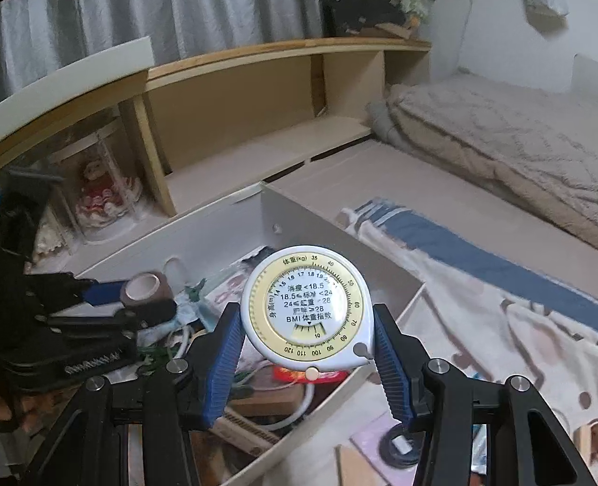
Prompt: Give the pixel coordinates of a patterned blanket.
Response: (517, 337)

